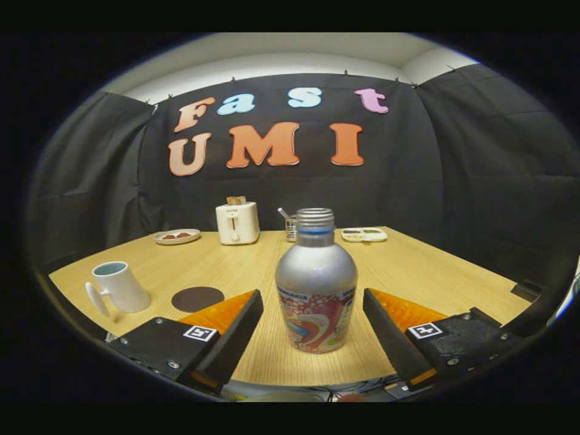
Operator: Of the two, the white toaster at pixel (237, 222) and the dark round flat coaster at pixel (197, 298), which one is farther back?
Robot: the white toaster
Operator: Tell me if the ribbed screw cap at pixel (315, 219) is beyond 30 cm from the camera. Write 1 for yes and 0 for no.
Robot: 0
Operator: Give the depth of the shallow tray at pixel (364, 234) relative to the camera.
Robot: around 69.2 cm
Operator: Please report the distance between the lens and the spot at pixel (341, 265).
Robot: around 14.5 cm
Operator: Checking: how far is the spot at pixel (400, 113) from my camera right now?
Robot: around 84.8 cm
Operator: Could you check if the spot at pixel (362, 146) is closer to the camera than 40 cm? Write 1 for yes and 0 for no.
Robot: 0
